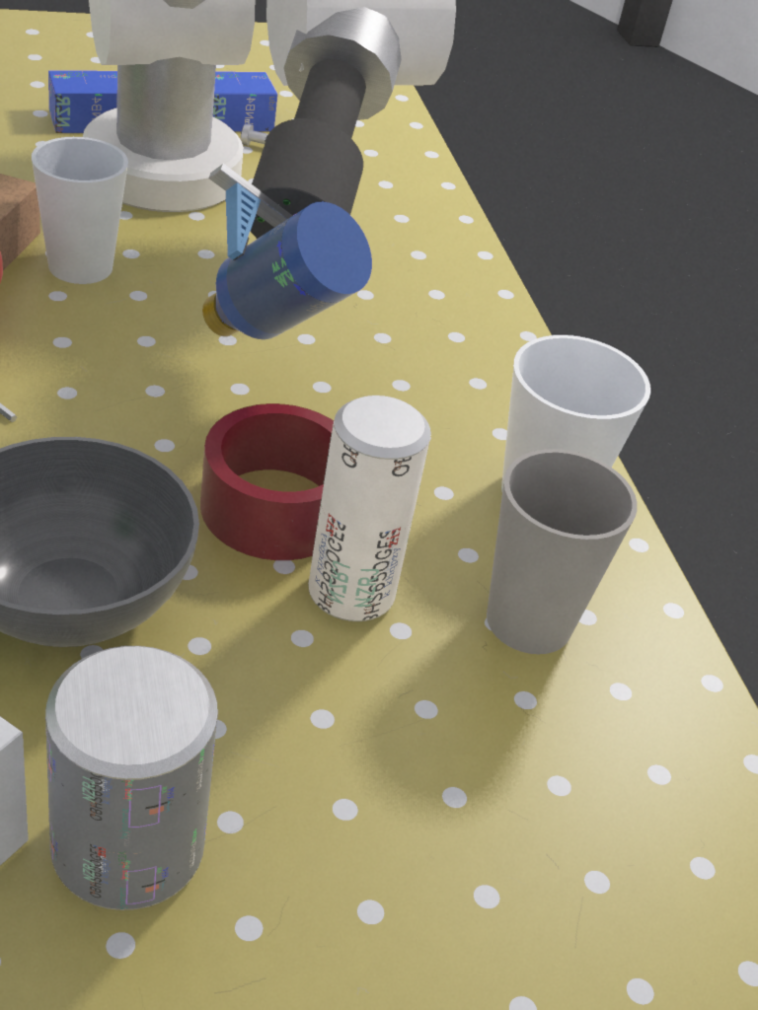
the cup near (575, 389)/the can near (367, 506) closer to camera: the can
the spot at (144, 887) depth: 0.606 meters
estimated depth of the bowl near (88, 539): 0.789 meters
distance from camera to the spot at (366, 268): 0.821 meters
distance from camera to the spot at (712, 96): 3.424 meters
